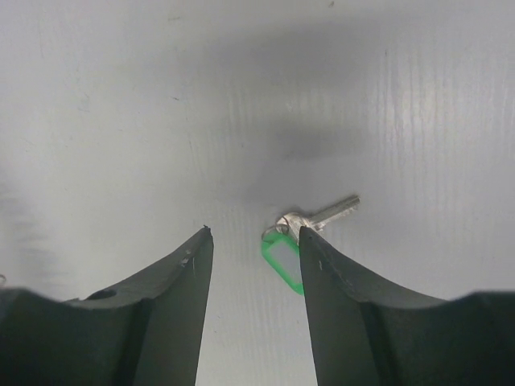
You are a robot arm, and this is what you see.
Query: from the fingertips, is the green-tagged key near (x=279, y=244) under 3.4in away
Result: Yes
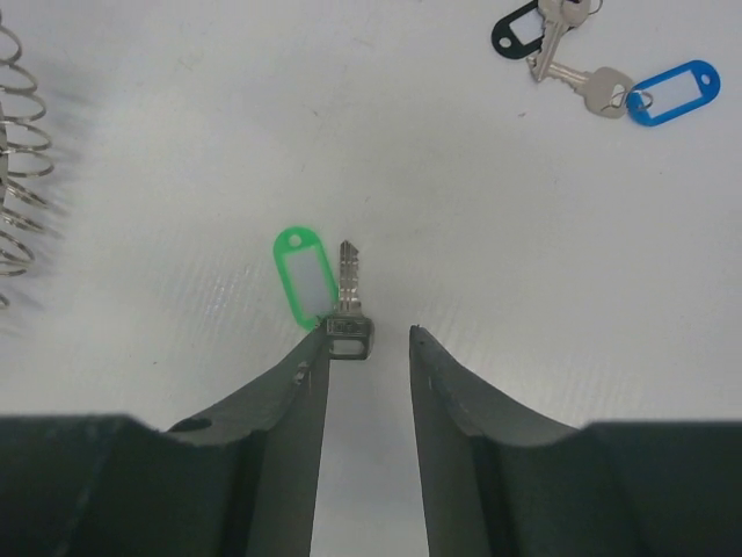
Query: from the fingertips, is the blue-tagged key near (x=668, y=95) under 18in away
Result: Yes
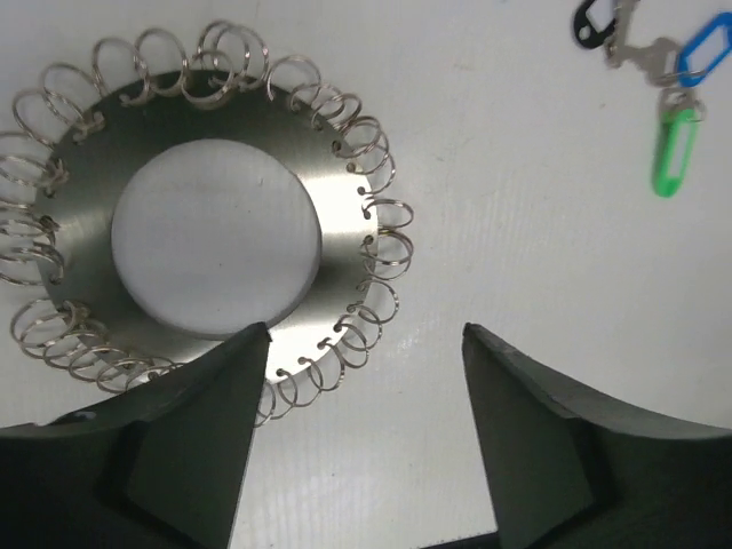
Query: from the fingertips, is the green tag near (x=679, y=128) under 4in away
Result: No
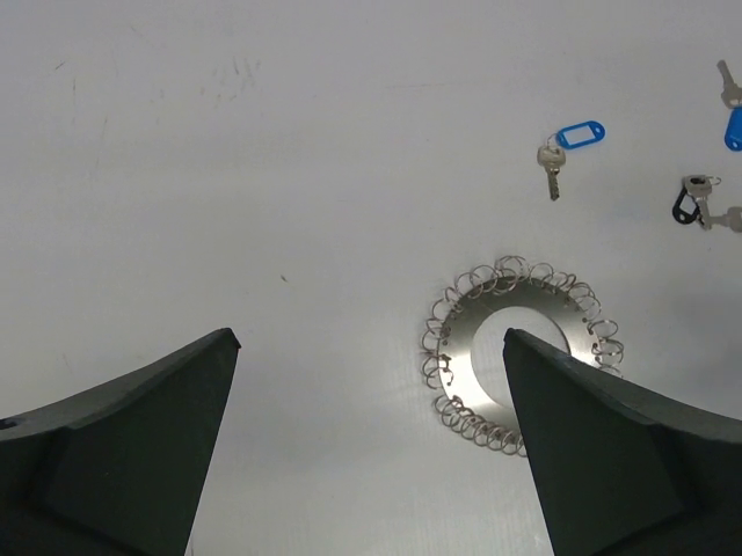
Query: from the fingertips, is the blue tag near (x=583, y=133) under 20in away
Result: Yes
